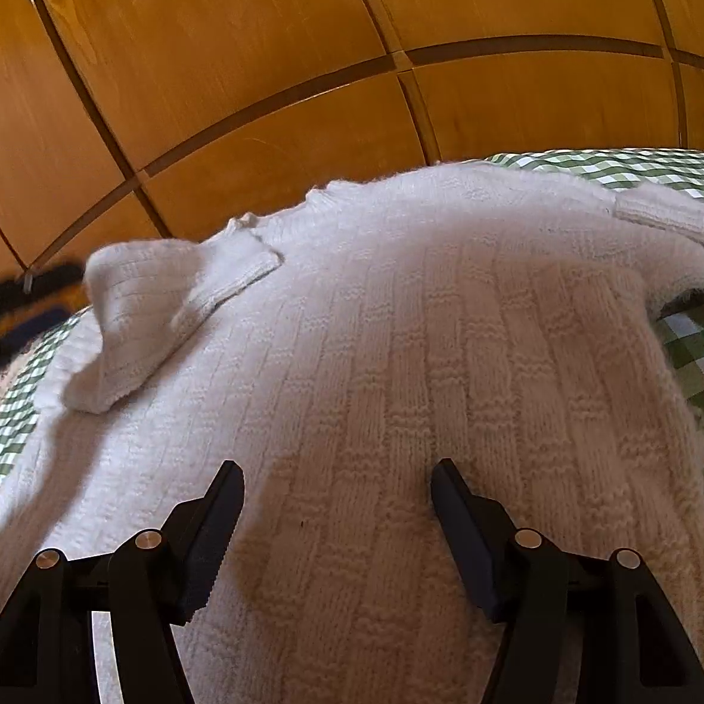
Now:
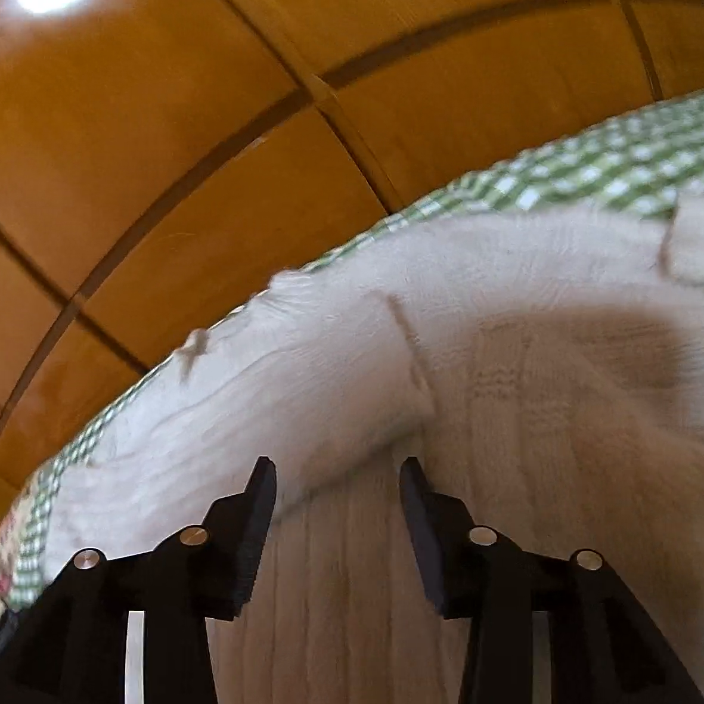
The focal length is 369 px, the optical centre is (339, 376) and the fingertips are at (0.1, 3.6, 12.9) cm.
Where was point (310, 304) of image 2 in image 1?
[356, 200]
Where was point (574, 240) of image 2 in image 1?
[556, 188]
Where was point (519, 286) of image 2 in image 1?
[509, 207]
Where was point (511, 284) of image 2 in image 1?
[506, 205]
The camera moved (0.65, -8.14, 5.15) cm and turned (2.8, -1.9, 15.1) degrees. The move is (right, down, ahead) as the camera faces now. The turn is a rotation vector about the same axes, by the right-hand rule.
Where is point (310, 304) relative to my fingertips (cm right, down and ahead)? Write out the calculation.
Match in image 1: (356, 200)
Lens distortion: too large to triangulate
Depth ≈ 22.9 cm
Right of the camera = (x - centre x) × depth / focal length = (310 - 339) × 22.9 / 369 = -1.8 cm
Down from the camera = (y - centre y) × depth / focal length = (304 - 376) × 22.9 / 369 = -4.5 cm
From the fingertips = (right, down, depth) - fingertips = (-1.8, -4.5, 22.9) - (0.1, 3.6, 12.9) = (-1.9, -8.1, 10.0) cm
Between the fingers? no
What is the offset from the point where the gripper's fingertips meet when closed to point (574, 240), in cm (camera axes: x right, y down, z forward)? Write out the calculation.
Match in image 1: (556, 188)
Lens distortion: too large to triangulate
Depth ≈ 14.5 cm
Right of the camera ≈ 11.6 cm
Down from the camera ≈ -6.7 cm
From the fingertips = (right, down, depth) - fingertips = (11.6, -6.7, 14.5) - (0.1, 3.6, 12.9) = (11.5, -10.3, 1.6) cm
Between the fingers? no
